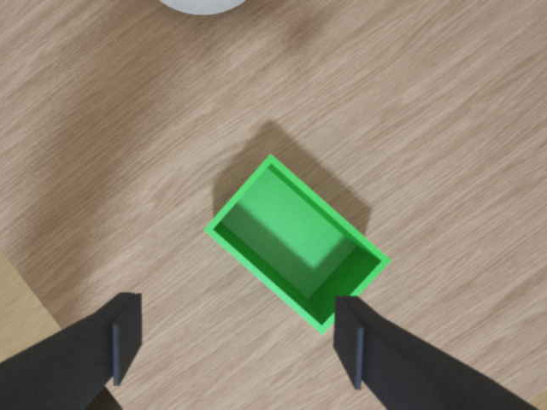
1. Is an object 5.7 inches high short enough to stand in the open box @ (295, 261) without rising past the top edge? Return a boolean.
False
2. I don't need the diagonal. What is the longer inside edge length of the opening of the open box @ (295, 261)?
5.9 inches
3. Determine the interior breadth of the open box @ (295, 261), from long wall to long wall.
3.6 inches
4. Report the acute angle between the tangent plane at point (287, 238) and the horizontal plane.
0 deg
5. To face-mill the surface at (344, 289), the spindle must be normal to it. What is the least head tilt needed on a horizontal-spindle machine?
0 deg
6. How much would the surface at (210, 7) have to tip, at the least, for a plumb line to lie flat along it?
62 deg
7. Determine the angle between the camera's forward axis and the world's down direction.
4 deg
